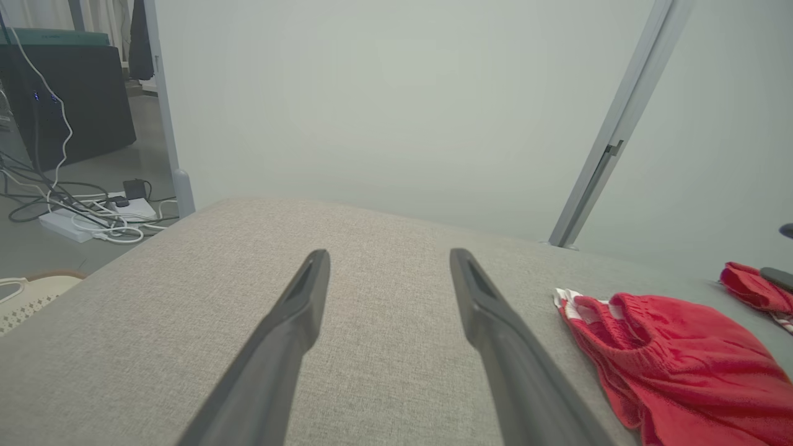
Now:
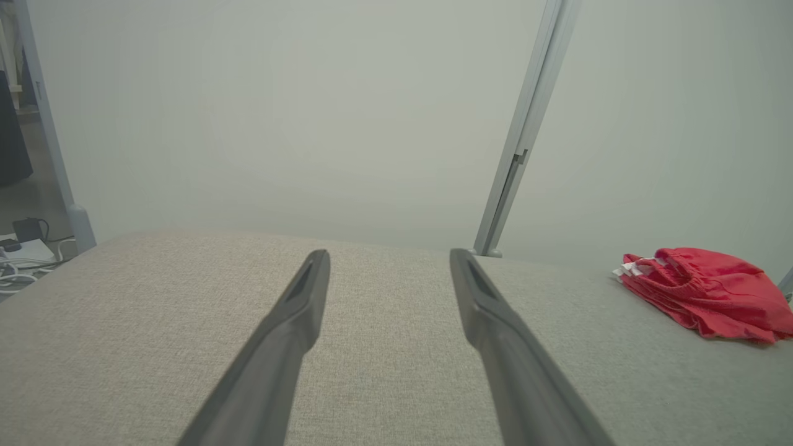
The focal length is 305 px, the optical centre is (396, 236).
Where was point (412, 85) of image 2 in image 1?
[504, 65]
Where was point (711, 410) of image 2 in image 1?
out of view
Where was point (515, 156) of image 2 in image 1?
[608, 147]
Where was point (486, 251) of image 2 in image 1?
[564, 241]
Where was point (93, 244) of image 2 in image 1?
[191, 207]
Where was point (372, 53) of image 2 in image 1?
[466, 31]
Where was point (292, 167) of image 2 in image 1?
[374, 145]
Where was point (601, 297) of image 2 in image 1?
[705, 302]
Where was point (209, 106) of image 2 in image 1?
[303, 83]
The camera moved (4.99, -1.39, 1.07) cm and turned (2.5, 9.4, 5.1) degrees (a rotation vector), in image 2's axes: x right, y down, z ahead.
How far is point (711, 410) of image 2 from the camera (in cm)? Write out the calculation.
Same point in image 1: out of view, so can't triangulate
Depth by eye ≈ 25.0 cm
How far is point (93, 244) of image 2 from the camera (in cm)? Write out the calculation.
Same point in image 1: (191, 207)
Lens distortion: too large to triangulate
Depth by eye ≈ 72.2 cm
